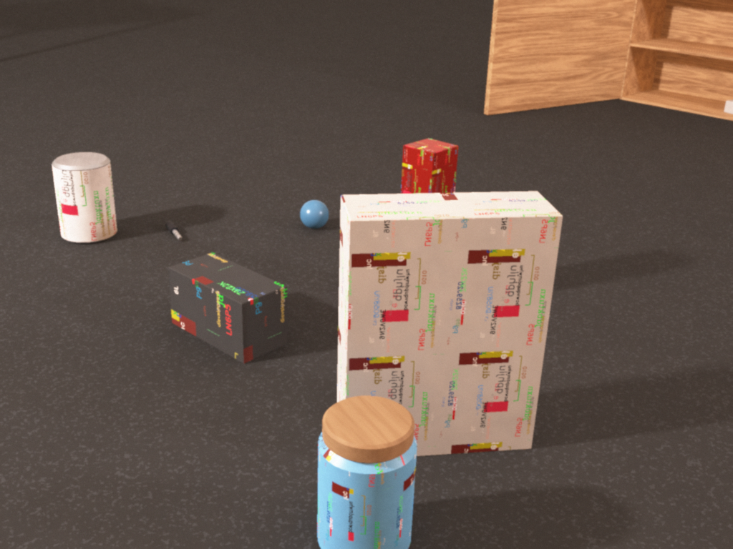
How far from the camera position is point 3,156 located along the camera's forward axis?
58.42 inches

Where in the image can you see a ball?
(314, 214)

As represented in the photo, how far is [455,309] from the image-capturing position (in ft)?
2.187

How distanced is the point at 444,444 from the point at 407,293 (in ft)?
0.498

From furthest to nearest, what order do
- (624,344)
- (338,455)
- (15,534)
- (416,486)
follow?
(624,344)
(416,486)
(15,534)
(338,455)

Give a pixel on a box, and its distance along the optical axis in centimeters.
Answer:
(448, 312), 66.6 centimeters

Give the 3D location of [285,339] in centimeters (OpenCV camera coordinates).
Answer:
(-8.6, 7.0, 89.2)

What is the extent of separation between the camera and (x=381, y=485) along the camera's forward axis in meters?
0.561

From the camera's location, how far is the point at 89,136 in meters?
1.625

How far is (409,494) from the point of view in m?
0.585

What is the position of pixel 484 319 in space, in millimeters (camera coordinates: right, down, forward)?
(96, 36, 674)

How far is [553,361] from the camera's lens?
0.880 m

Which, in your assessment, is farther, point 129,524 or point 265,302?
point 265,302

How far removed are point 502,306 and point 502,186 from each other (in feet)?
2.545

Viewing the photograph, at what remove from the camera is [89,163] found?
1.098 m

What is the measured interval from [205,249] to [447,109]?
957 millimetres

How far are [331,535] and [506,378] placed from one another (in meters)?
0.206

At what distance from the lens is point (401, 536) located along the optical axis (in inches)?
23.35

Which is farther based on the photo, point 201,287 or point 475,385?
point 201,287
